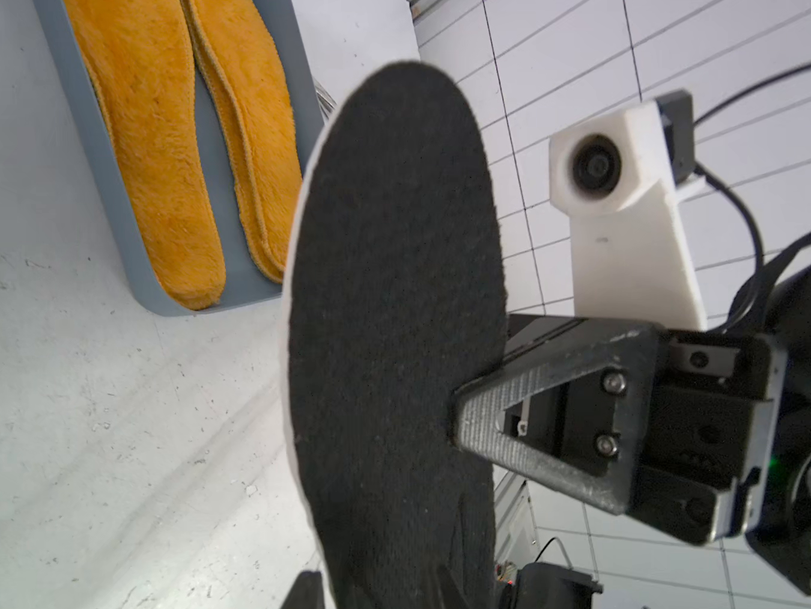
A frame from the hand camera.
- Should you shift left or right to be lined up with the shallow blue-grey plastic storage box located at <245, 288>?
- The shallow blue-grey plastic storage box located at <245, 288>? left.
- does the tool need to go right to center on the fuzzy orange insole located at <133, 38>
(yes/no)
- no
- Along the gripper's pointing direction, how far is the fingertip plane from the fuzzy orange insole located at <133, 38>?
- 0.231 meters more.
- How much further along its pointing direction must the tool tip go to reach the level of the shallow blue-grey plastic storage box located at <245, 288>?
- Estimated 0.232 meters.
